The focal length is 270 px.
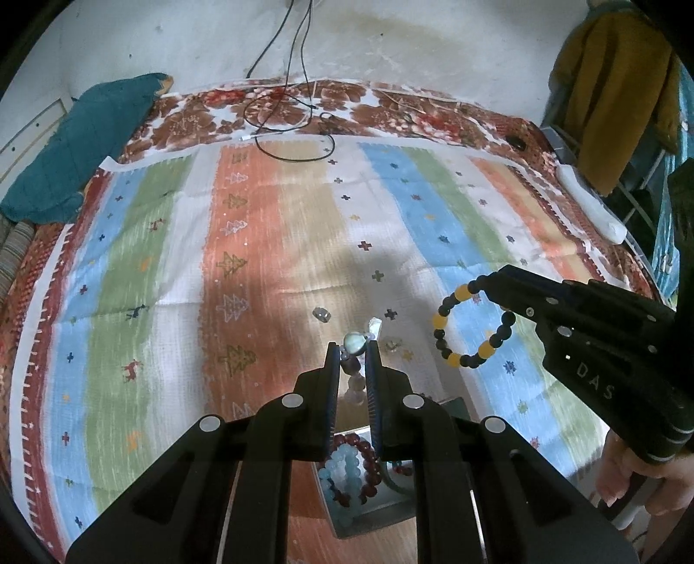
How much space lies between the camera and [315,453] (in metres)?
0.062

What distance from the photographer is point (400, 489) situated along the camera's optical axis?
0.206 m

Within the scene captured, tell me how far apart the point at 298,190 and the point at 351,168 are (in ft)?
0.439

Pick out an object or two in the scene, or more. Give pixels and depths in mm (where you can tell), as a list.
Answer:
- striped cloth (269, 243): 358 mm
- pale glassy bead bracelet (355, 342)
- teal pillow (82, 147)
- floral bedsheet (277, 113): 597 mm

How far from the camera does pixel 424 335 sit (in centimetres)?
31.6

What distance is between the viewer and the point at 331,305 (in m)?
0.321

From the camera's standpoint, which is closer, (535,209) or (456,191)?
(456,191)

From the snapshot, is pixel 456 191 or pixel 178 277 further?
pixel 456 191

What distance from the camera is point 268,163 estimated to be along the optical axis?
467 mm

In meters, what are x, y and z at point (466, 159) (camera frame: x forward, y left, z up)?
(0.657, -0.333, 0.368)

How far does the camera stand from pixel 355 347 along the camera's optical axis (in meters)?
0.116

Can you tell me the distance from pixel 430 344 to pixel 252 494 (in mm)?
295

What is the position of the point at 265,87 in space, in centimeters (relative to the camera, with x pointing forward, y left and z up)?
(64.4, 27.4, 63.3)

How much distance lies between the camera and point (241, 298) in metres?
0.302

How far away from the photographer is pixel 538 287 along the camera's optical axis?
11.8 centimetres

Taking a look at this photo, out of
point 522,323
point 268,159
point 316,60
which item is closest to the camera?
point 522,323

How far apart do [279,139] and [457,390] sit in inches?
23.61

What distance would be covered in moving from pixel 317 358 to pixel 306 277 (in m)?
0.108
